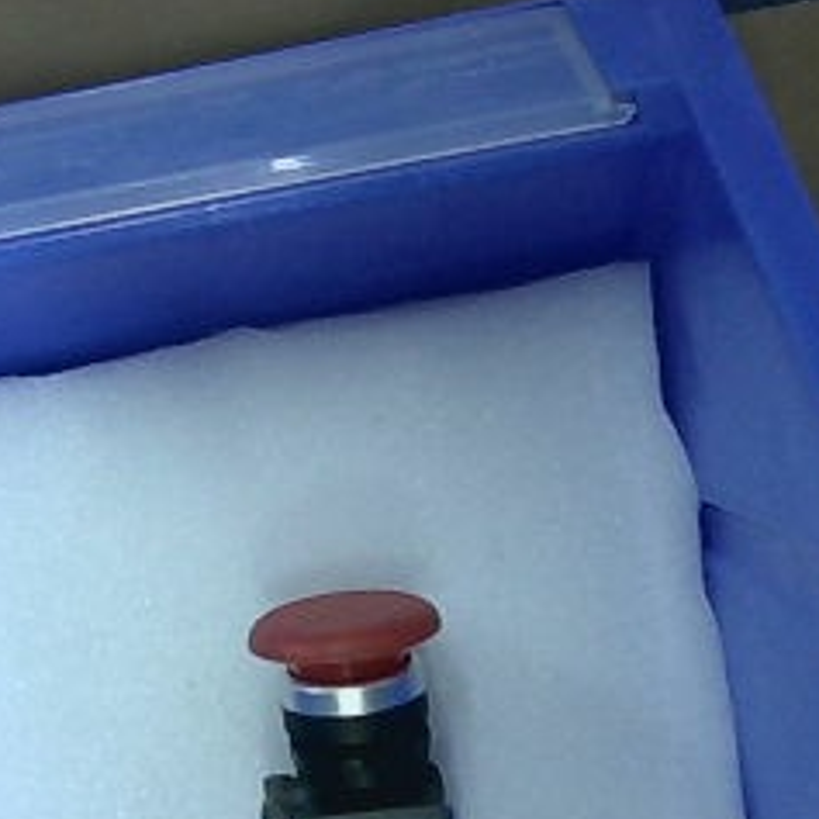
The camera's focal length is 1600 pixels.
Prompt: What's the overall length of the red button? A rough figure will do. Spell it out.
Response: three centimetres

